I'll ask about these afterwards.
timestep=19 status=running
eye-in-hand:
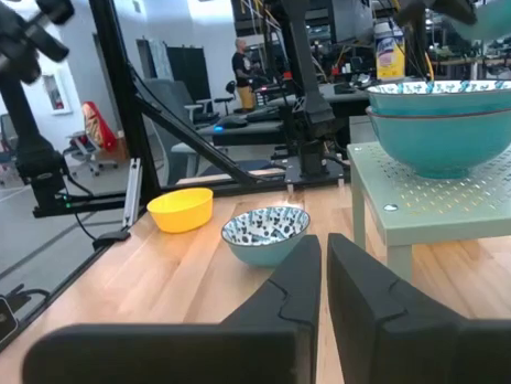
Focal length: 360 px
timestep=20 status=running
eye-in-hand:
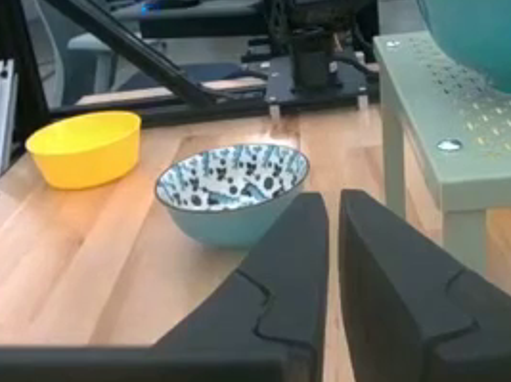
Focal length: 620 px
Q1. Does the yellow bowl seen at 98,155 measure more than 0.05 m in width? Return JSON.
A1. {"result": true}

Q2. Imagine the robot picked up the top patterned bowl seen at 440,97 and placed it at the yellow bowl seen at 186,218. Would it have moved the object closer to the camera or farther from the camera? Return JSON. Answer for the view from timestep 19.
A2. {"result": "farther"}

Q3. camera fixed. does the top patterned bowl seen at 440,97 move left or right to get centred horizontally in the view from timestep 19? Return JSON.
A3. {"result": "left"}

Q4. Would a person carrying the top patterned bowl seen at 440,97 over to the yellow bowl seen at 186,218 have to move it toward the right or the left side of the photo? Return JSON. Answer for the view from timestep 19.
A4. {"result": "left"}

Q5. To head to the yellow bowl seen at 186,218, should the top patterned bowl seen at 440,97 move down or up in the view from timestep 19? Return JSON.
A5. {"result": "down"}

